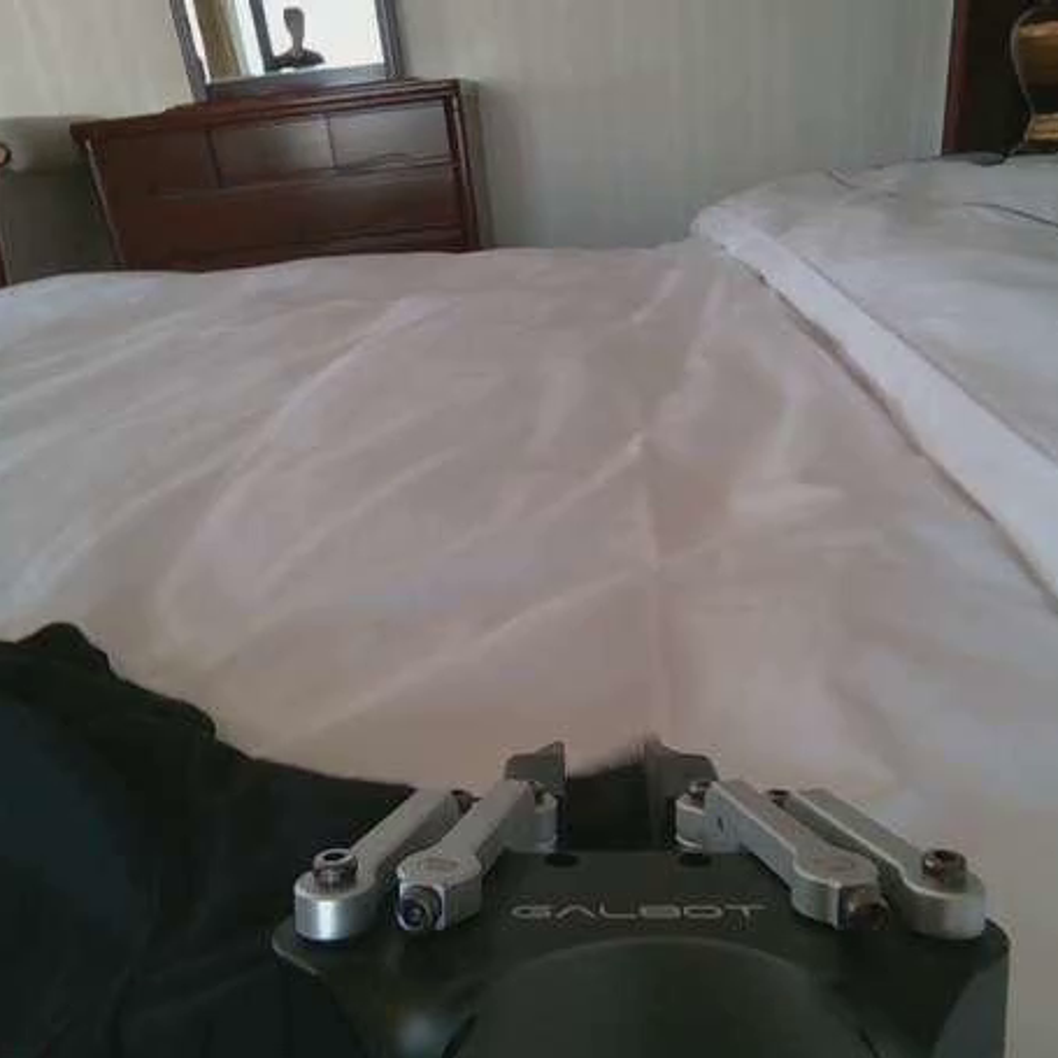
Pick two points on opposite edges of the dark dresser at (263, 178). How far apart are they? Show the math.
True size ≈ 112.2 cm
Endpoints: (98, 190), (471, 163)
Size in the image = √((471 − 98)² + (190 − 163)²) = 374 px
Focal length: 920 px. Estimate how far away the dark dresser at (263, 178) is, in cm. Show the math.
Depth = focal length × true size / size in the image = 920 × 112.2 / 374 = 276.0 cm
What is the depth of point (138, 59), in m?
2.957
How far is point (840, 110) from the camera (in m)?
2.987
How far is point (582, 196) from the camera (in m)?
3.129
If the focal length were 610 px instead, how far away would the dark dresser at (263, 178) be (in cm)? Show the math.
Depth = focal length × true size / size in the image = 610 × 112.2 / 374 = 183.0 cm
